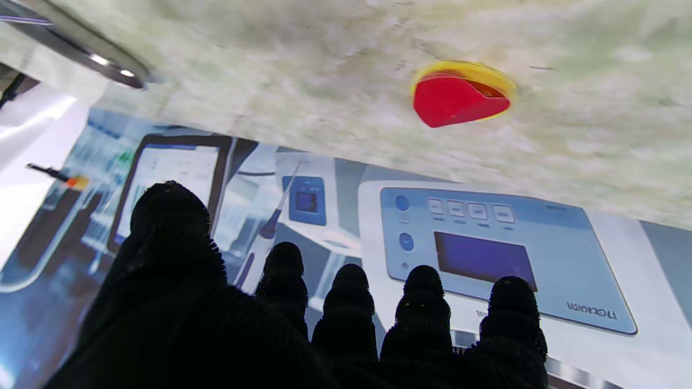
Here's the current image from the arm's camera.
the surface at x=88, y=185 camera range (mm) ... 881
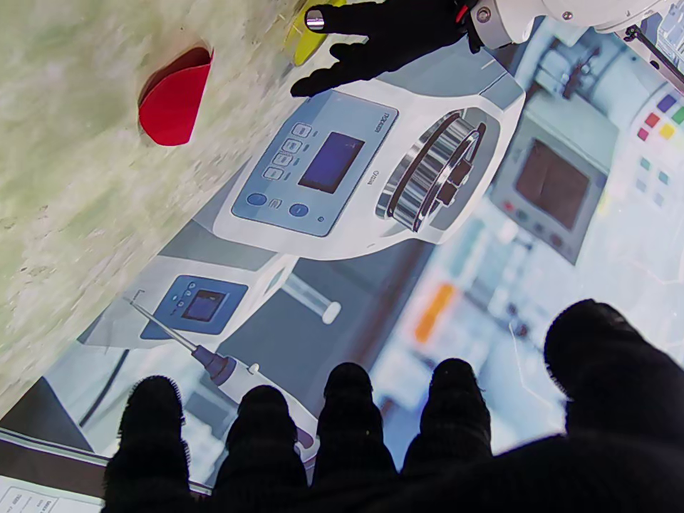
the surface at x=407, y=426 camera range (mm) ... 596
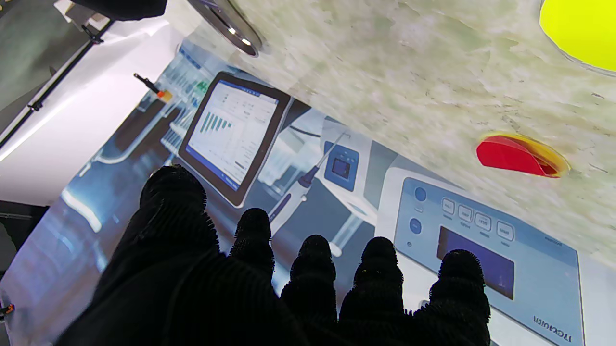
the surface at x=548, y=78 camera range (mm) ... 177
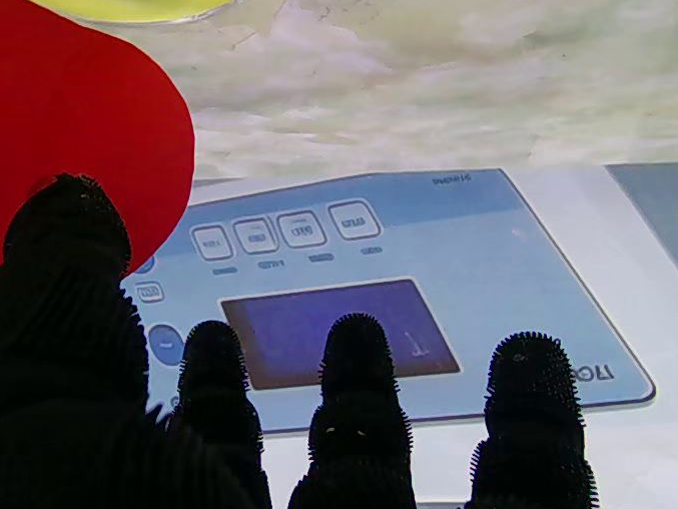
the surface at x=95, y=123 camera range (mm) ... 121
